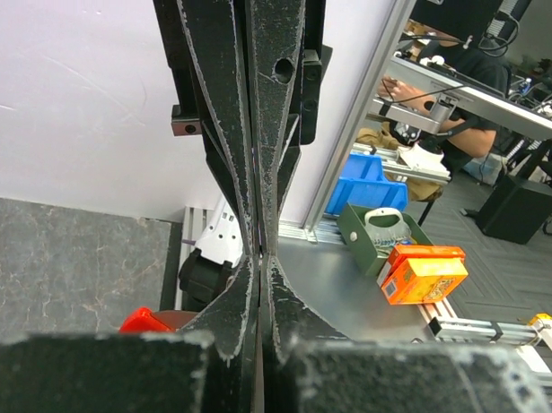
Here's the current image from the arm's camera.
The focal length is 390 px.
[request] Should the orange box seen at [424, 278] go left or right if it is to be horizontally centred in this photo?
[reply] left
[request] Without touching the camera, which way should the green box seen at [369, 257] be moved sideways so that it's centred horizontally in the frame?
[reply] left
